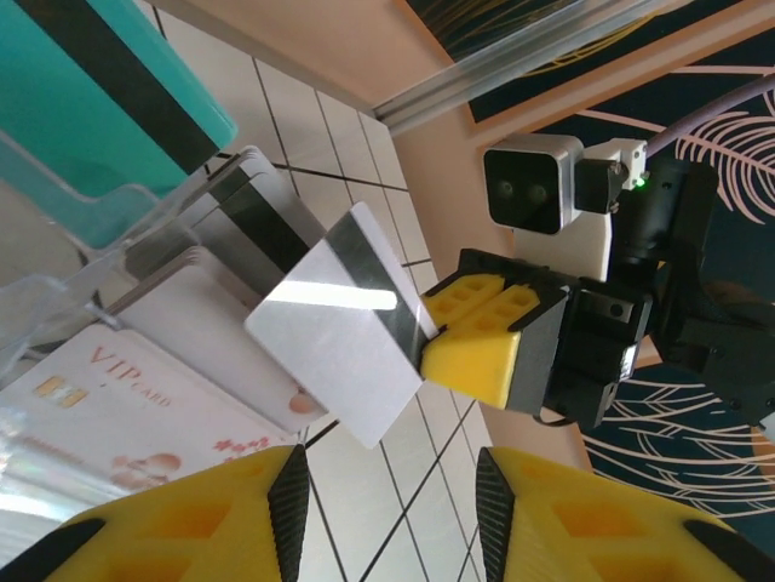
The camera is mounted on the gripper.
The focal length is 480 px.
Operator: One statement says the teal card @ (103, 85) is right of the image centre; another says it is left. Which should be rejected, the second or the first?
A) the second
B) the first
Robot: B) the first
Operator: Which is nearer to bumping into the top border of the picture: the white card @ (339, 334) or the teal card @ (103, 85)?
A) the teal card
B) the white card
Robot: A) the teal card
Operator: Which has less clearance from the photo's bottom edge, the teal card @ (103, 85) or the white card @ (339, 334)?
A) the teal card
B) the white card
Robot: B) the white card
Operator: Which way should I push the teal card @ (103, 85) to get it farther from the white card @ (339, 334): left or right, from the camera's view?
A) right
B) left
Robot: B) left
